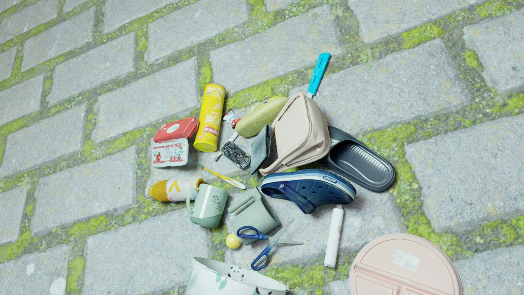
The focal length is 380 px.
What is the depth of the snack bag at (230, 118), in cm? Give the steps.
Opposite edges: (223, 115), (235, 126)
Physical span across the view ≈ 5.0 cm
Span in the image = √((235 - 223)² + (126 - 115)²) = 16 px
Depth = focal length × physical span / span in the image = 380 × 5.0 / 16 = 118.8 cm
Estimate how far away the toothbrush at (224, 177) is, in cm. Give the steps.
Opposite edges: (196, 164), (245, 188)
Physical span across the view ≈ 16.1 cm
Span in the image = √((245 - 196)² + (188 - 164)²) = 55 px
Depth = focal length × physical span / span in the image = 380 × 16.1 / 55 = 111.2 cm
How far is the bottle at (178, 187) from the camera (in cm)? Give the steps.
Opposite edges: (145, 189), (205, 183)
Physical span across the view ≈ 17.7 cm
Span in the image = √((205 - 145)² + (189 - 183)²) = 60 px
Depth = focal length × physical span / span in the image = 380 × 17.7 / 60 = 112.1 cm
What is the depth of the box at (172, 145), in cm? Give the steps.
Opposite edges: (177, 120), (177, 166)
Physical span across the view ≈ 14.4 cm
Span in the image = 166 - 120 = 46 px
Depth = focal length × physical span / span in the image = 380 × 14.4 / 46 = 119.0 cm
